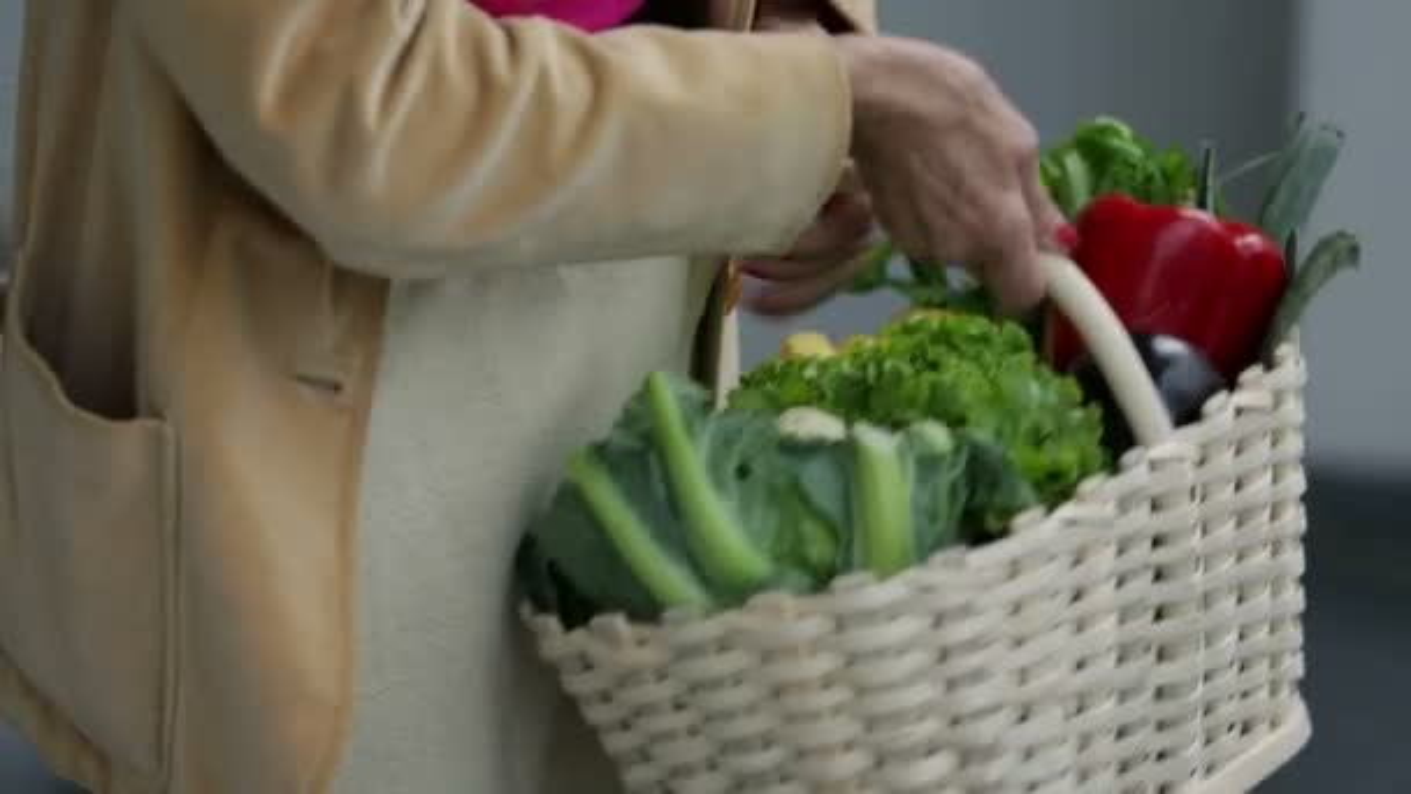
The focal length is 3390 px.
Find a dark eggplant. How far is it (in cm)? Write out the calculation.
Pixel: (1170, 384)
Opposite edges: (1089, 400), (1214, 367)
Span in the image = sqrt((1214 - 1089)^2 + (400 - 367)^2) = 129 px
Actual span ≈ 6.1 cm
Depth = focal length * actual span / span in the image = 3390 * 6.1 / 129 = 160.3 cm
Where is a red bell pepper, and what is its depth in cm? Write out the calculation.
Pixel: (1177, 279)
Opposite edges: (1073, 256), (1279, 300)
Span in the image = sqrt((1279 - 1073)^2 + (300 - 256)^2) = 211 px
Actual span ≈ 10.5 cm
Depth = focal length * actual span / span in the image = 3390 * 10.5 / 211 = 168.7 cm
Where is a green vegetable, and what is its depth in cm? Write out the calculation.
Pixel: (746, 504)
Opposite edges: (527, 537), (1015, 472)
Span in the image = sqrt((1015 - 527)^2 + (537 - 472)^2) = 492 px
Actual span ≈ 21.7 cm
Depth = focal length * actual span / span in the image = 3390 * 21.7 / 492 = 149.5 cm
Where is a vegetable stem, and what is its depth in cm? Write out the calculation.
Pixel: (702, 500)
Opposite edges: (648, 379), (746, 590)
Span in the image = sqrt((746 - 648)^2 + (590 - 379)^2) = 233 px
Actual span ≈ 10.2 cm
Depth = focal length * actual span / span in the image = 3390 * 10.2 / 233 = 148.4 cm
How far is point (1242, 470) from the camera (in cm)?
158.0
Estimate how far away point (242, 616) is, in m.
1.49
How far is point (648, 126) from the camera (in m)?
1.47
